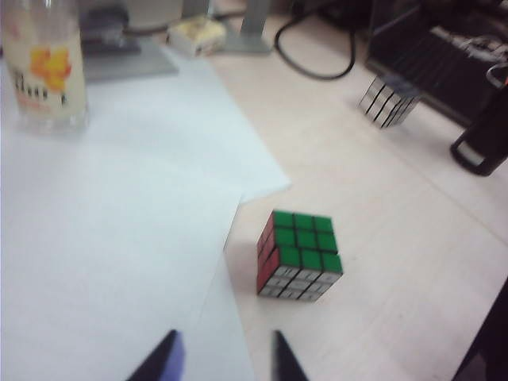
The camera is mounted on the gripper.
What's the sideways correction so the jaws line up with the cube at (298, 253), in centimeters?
Right: 3.8 centimeters

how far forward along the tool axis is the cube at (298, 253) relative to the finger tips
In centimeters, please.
Approx. 17.1 centimeters

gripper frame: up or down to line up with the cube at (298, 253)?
Down

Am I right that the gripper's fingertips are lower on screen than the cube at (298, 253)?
Yes

